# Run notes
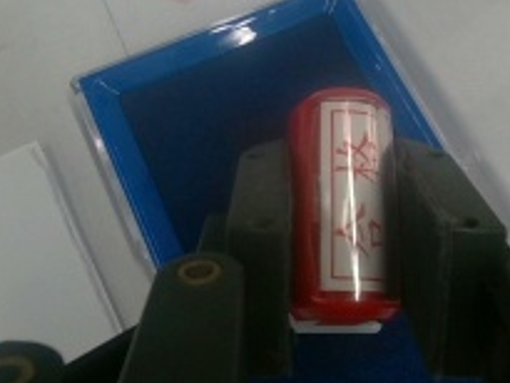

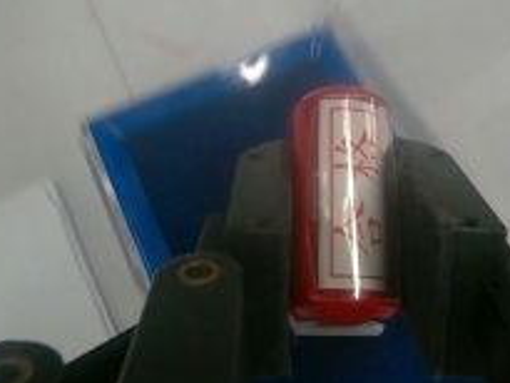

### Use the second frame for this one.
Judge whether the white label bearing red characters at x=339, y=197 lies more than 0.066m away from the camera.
yep

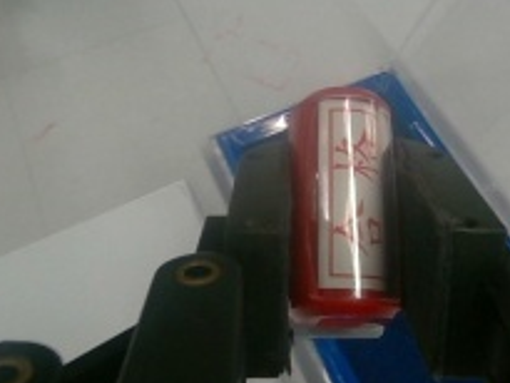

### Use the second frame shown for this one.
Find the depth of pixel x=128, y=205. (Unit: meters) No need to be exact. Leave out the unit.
0.16

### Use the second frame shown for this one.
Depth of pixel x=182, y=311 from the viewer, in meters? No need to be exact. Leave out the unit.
0.06

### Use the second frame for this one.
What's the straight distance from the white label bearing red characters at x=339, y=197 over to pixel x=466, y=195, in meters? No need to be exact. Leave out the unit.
0.02

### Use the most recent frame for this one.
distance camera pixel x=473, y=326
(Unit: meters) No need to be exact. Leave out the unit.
0.07

